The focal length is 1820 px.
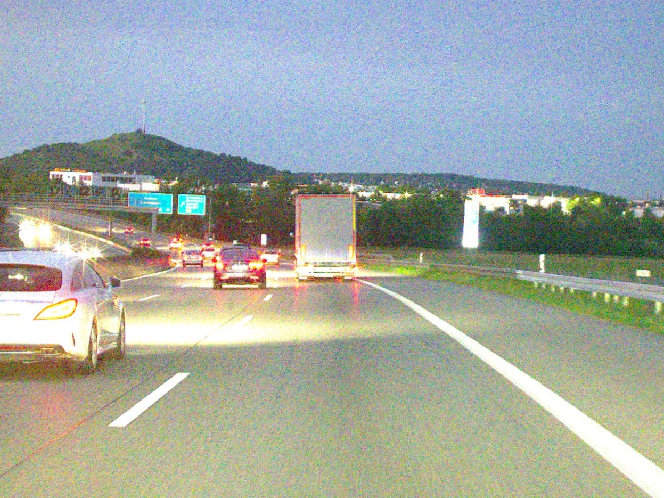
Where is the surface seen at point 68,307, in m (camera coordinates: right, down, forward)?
(-2.74, 0.61, 19.12)

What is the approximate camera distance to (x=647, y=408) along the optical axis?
55.7ft

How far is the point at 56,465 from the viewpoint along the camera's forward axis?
12559 mm

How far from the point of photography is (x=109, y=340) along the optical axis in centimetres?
2134

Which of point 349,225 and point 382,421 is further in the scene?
point 349,225

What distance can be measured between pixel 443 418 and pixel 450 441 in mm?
1905

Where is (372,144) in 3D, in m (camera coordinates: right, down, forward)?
(1.74, -4.43, 77.96)

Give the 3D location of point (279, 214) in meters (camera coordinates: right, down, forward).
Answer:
(-2.22, -1.47, 78.02)

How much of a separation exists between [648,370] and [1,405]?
8.59 meters

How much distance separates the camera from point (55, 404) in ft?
55.8

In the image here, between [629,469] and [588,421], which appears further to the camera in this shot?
[588,421]

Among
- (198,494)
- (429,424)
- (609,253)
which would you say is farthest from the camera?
(609,253)

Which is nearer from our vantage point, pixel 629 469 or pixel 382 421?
pixel 629 469

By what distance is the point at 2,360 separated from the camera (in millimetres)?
18744

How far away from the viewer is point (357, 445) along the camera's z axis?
45.7 ft

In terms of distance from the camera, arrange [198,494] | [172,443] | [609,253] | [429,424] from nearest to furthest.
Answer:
[198,494]
[172,443]
[429,424]
[609,253]

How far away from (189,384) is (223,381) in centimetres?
38

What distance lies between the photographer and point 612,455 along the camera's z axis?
1314 centimetres

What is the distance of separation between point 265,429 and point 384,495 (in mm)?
3985

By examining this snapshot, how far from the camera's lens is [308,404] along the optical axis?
17422mm

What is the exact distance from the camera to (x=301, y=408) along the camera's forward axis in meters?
16.8

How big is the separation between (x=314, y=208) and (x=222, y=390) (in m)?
58.8

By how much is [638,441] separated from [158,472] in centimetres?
411
